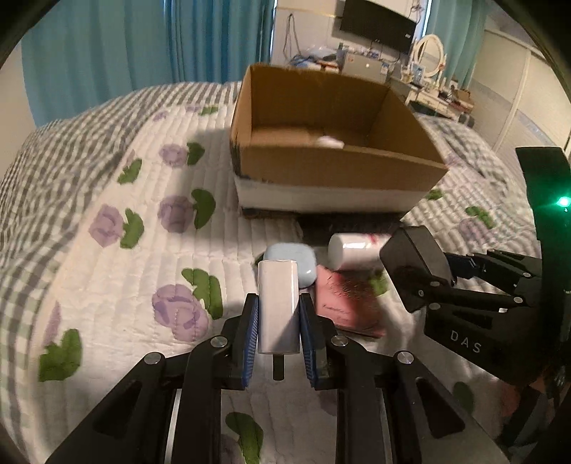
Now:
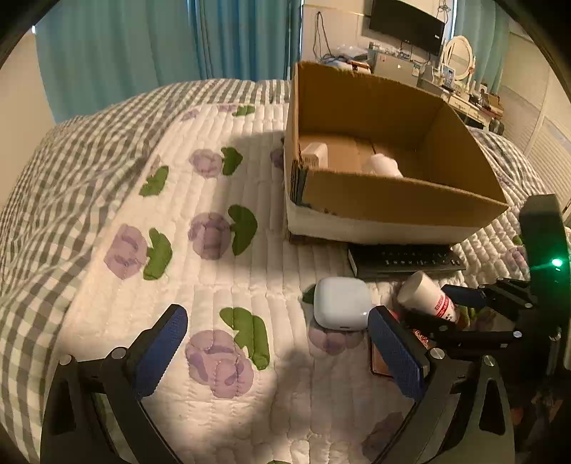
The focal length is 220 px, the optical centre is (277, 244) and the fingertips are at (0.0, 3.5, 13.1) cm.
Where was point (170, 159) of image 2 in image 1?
[143, 153]
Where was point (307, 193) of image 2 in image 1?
[244, 165]
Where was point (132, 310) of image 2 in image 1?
[110, 272]
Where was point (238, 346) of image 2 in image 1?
[196, 298]
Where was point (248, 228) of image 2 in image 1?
[207, 206]
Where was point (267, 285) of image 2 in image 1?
[224, 253]
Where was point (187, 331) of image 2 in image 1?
[154, 286]
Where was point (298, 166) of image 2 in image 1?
[234, 144]
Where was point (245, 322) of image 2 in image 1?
[203, 280]
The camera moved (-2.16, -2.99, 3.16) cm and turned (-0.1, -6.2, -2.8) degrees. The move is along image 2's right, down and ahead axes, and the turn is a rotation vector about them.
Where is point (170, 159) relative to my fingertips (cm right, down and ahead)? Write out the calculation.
Same point in image 1: (143, 153)
Lens distortion: too large to triangulate
Estimated depth ≈ 22.1 cm
Right of the camera ≈ -12.5 cm
Down from the camera ≈ -9.9 cm
Offset = (right, down, depth) − fingertips = (-12.5, -9.9, 22.1) − (0.0, 3.5, 13.1) = (-12.5, -13.4, 9.0) cm
Would closing now pinch that exact spot? no
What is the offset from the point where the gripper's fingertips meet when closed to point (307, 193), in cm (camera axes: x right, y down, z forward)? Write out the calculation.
Same point in image 1: (244, 165)
Lens distortion: too large to triangulate
Estimated depth ≈ 13.5 cm
Right of the camera = (x − centre x) × depth ÷ focal length = (307 − 277) × 13.5 ÷ 220 = 1.8 cm
Down from the camera = (y − centre y) × depth ÷ focal length = (193 − 244) × 13.5 ÷ 220 = -3.1 cm
Offset = (right, down, depth) − fingertips = (1.8, -3.1, 13.5) − (0.0, 3.5, 13.1) = (1.8, -6.6, 0.4) cm
Would closing now pinch that exact spot? no
